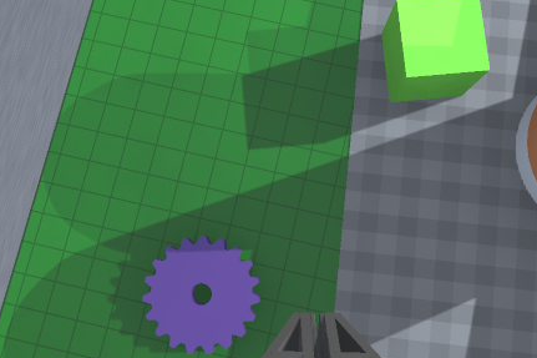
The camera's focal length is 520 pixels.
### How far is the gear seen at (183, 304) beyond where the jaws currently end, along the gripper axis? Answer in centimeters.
Still 8.1 cm.

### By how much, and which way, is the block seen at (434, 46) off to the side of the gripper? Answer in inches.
I'd say 2.1 in to the right.

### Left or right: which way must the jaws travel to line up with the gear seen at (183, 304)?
Easy: left.

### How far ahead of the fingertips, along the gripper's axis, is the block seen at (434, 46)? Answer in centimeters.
It's 12.4 cm.

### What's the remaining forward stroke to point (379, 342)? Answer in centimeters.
7.8 cm forward.

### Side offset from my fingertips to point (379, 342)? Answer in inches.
Roughly 1.4 in to the right.

